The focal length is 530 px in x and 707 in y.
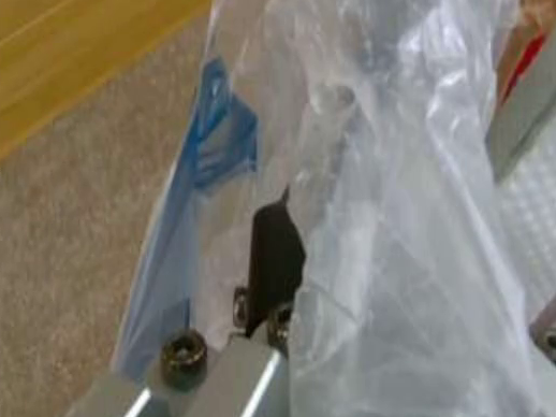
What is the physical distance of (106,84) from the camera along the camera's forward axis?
536 mm

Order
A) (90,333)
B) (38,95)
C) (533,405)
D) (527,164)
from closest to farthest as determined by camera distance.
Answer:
(533,405)
(527,164)
(90,333)
(38,95)

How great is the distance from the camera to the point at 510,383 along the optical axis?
79 millimetres

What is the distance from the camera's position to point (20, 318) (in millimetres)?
432

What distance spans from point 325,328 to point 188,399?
0.027m

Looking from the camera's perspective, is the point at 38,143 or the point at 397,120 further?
the point at 38,143

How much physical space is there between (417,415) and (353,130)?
3.7 centimetres

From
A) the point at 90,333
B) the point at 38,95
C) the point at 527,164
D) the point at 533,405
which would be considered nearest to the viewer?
the point at 533,405

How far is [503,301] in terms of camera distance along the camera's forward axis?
0.082m

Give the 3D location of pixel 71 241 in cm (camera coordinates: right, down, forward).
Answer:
(-18.0, 2.1, 46.2)

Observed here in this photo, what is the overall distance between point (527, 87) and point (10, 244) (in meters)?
0.451

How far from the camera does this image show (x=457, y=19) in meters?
0.099

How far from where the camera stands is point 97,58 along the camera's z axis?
51.6 cm

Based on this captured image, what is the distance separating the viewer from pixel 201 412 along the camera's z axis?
8.1 centimetres

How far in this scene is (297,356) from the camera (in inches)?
3.44

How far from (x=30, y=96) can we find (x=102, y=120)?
0.215ft

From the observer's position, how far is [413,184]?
88 mm

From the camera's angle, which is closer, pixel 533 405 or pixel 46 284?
pixel 533 405

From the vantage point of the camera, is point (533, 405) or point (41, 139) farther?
point (41, 139)

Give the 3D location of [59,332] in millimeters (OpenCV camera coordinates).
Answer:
(-177, 75, 429)

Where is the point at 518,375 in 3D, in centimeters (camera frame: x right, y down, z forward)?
(3.6, 1.9, 7.9)

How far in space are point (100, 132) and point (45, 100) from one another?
0.054 metres

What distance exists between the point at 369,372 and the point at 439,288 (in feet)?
0.048
